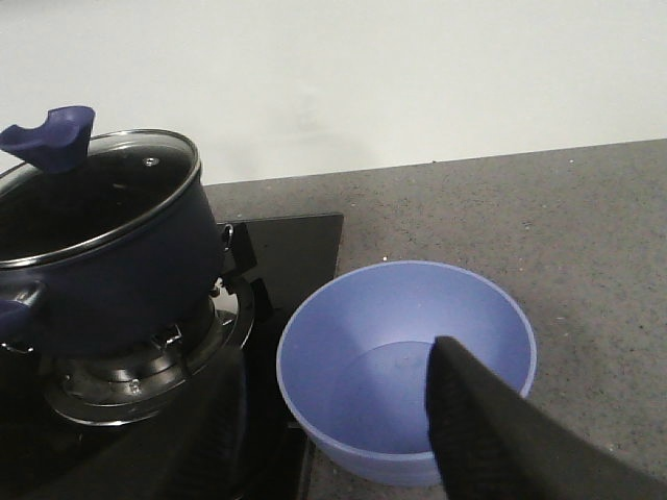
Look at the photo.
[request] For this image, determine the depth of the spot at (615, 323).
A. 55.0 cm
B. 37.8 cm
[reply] B. 37.8 cm
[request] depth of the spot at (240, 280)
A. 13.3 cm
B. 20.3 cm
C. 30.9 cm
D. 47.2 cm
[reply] D. 47.2 cm
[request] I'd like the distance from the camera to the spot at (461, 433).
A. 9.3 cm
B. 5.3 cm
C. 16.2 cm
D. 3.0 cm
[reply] A. 9.3 cm
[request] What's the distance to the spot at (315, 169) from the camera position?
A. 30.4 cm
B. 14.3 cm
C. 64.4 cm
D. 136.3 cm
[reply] C. 64.4 cm
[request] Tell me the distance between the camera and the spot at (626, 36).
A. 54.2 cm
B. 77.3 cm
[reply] A. 54.2 cm
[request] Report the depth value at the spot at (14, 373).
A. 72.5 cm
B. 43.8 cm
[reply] B. 43.8 cm
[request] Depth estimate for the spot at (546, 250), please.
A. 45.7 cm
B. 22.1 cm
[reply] A. 45.7 cm
